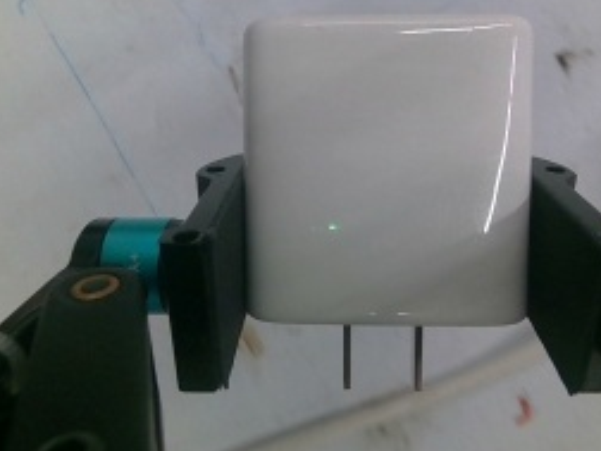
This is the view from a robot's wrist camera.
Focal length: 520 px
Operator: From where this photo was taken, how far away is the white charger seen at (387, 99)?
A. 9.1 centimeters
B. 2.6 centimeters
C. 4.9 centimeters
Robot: A
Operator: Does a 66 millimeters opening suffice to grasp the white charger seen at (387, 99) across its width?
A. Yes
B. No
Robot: A
